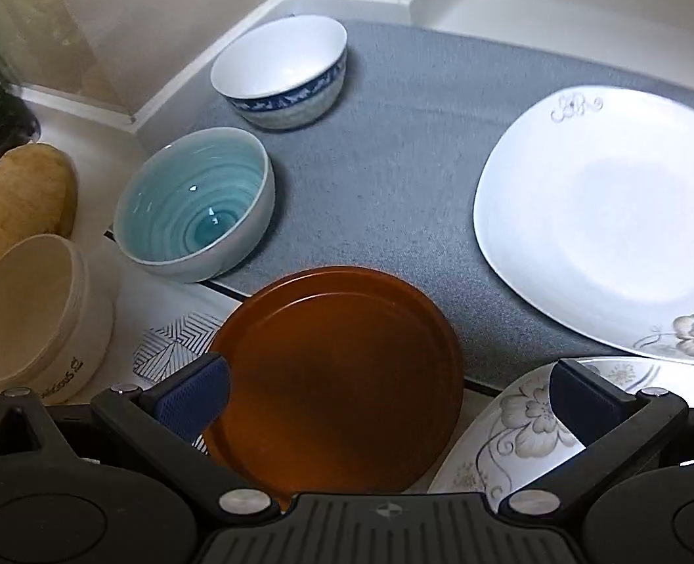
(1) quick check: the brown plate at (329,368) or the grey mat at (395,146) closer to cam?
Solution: the brown plate
